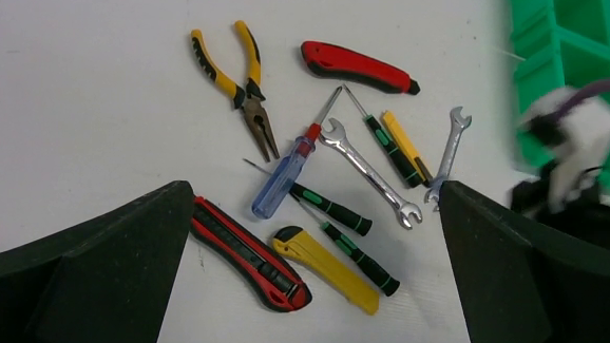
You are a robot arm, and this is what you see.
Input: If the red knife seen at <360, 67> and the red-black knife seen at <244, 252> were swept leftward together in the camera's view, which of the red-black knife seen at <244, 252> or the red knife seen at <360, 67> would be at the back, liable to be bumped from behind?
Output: the red knife
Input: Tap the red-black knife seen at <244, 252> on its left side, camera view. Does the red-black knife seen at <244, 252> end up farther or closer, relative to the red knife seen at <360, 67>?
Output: closer
